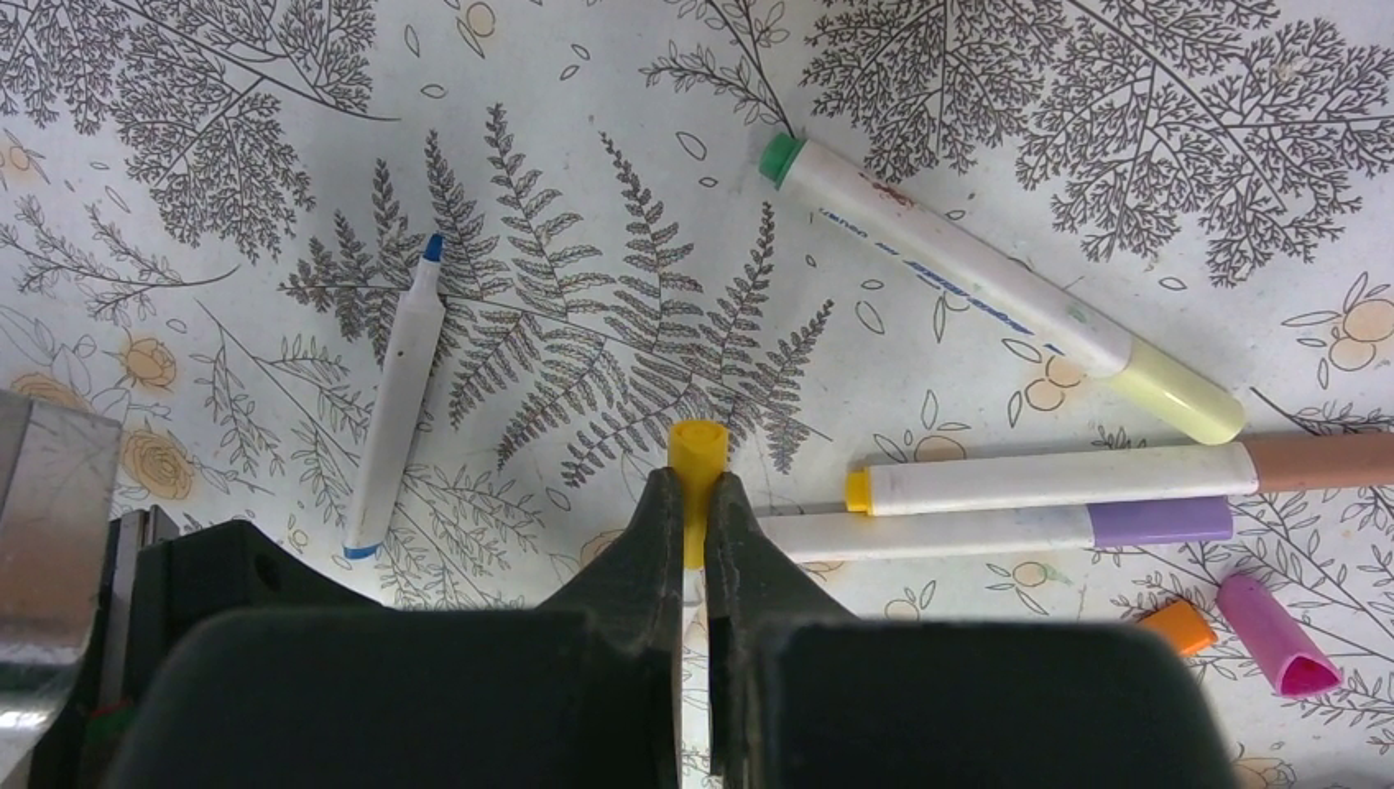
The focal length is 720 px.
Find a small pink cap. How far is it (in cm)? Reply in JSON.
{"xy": [1299, 669], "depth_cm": 15.9}
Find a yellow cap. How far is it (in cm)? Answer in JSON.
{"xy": [1154, 382], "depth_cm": 15.7}
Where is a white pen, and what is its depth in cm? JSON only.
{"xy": [418, 319], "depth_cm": 19.1}
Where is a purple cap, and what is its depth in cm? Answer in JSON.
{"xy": [1164, 521], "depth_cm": 16.9}
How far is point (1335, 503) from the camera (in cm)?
16.9
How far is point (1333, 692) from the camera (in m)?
0.186
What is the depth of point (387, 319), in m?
0.205
